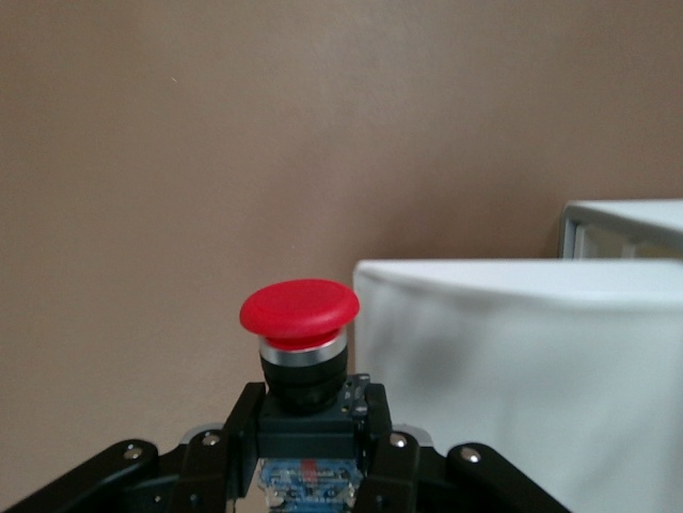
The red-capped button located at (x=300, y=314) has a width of 0.037 m.
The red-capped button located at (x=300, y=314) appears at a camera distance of 0.126 m.
